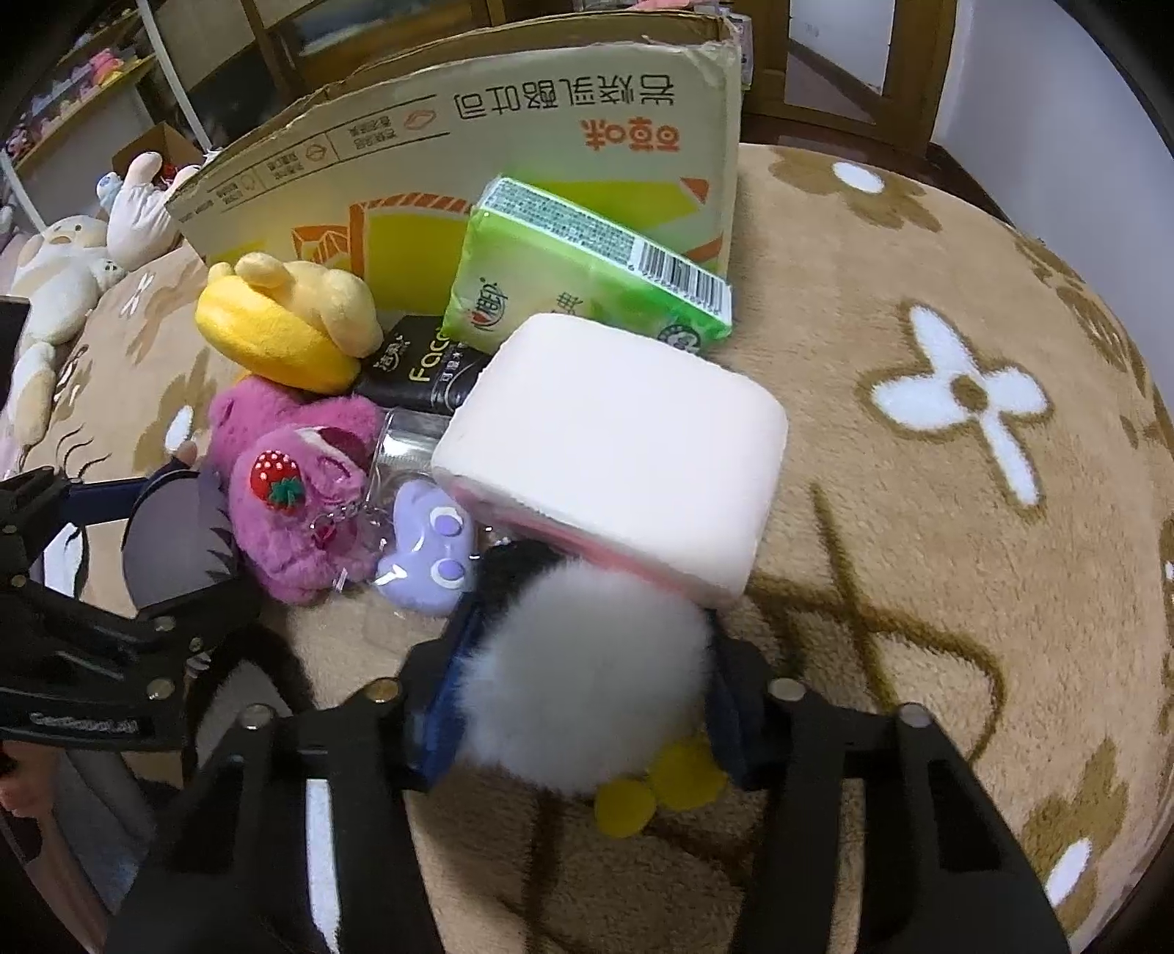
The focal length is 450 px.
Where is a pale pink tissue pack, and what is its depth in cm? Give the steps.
Pixel: (624, 439)
Edge pixels: (470, 392), (771, 508)
Apparent span = sqrt((771 - 470)^2 + (508 - 392)^2) = 323 px
Actual span: about 7.4 cm
Distance from the camera = focal length * actual span / apparent span = 450 * 7.4 / 323 = 10.3 cm
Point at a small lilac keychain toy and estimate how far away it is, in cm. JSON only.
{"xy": [434, 551], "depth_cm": 12.5}
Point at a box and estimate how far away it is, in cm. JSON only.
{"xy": [513, 124], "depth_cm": 8.8}
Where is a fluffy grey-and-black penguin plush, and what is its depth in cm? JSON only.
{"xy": [587, 668], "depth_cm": 8.7}
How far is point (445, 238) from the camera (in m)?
0.13
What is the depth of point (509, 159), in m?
0.10
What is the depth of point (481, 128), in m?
0.09
